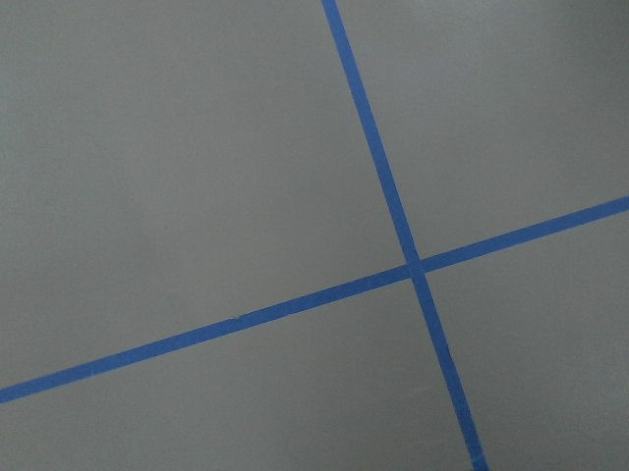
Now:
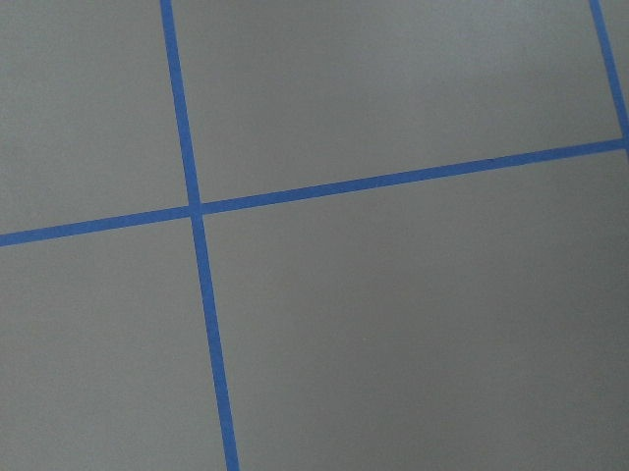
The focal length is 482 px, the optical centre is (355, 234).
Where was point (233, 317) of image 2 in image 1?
out of view
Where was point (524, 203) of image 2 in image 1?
[284, 364]
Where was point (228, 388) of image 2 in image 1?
out of view
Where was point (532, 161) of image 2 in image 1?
[291, 308]
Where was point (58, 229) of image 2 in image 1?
out of view
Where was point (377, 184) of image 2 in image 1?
[101, 365]
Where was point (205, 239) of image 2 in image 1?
out of view
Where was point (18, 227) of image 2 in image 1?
out of view
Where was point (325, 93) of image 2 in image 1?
[32, 260]
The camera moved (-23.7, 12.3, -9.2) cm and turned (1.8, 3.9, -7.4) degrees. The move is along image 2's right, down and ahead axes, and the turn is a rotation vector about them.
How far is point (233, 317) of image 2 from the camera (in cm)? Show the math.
Match in image 1: out of view, so can't triangulate
Estimated depth ≈ 39.6 cm
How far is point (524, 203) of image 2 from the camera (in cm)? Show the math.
Match in image 1: (284, 364)
Lens distortion: small
With the camera's turn undone = (284, 364) rotated by (-1.8, -3.9, 7.4) degrees = (232, 370)
Shift in x = 232 - 524 = -292 px
Pixels from centre = 232 - 355 = -123 px
Depth = (focal length * move right - pixels from centre * move ahead) / shift = (482 * (-23.7) - (-123) * (-9.2)) / (-292) = (-11423.4 - 1131.6) / (-292) = -12555 / (-292) = 43.0 cm
